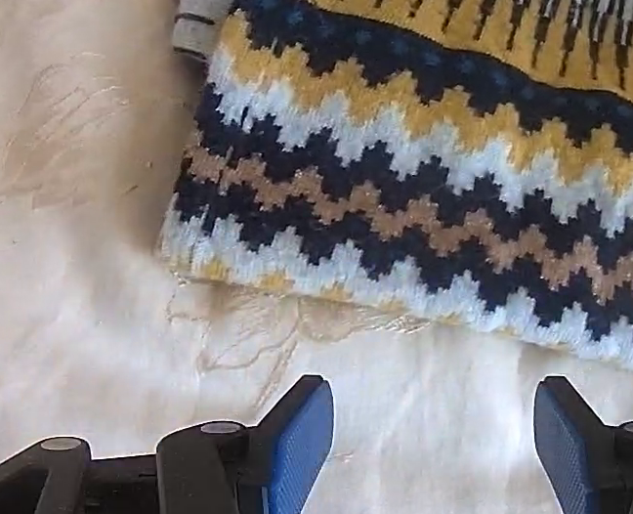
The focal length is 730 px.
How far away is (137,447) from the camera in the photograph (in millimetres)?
190

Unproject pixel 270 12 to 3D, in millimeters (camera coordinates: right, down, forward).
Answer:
(-16, -74, 213)

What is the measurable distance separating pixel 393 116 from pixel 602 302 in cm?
8.2

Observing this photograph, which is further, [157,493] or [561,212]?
[561,212]

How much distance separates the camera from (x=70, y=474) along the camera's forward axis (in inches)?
3.52

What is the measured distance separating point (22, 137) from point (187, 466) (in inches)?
6.21

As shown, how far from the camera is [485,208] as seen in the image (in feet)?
0.677

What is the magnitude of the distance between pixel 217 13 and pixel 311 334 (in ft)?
0.335

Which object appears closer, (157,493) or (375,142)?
(157,493)

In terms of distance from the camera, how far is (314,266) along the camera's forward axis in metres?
0.200

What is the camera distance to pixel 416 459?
19.2 cm

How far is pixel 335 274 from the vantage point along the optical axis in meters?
0.199

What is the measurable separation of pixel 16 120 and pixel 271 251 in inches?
3.73

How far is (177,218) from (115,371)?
0.151 ft

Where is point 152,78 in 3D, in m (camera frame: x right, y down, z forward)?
(-0.053, -0.056, 0.224)

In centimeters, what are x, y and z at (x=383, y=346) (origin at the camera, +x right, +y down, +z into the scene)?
(1.8, 2.5, 20.1)

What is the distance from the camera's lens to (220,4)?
0.218 meters

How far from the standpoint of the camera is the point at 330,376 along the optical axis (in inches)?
7.83

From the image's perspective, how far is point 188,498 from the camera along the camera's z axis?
8.4 cm
